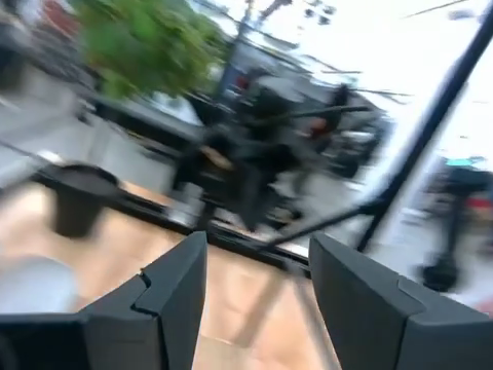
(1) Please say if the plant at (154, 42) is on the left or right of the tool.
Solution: The answer is left.
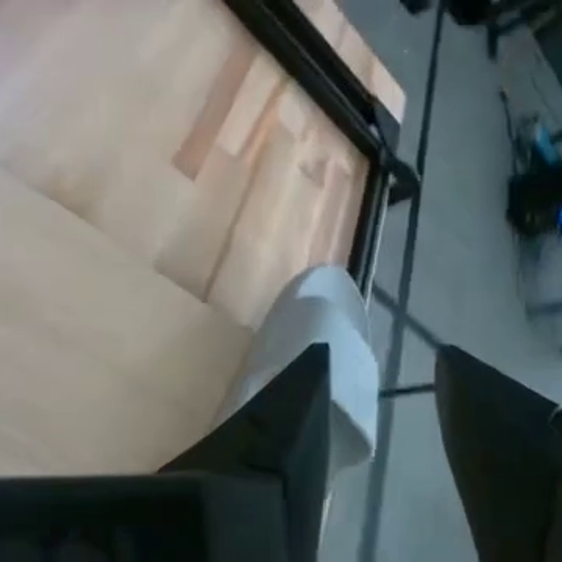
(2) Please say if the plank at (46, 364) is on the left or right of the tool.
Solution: The answer is left.
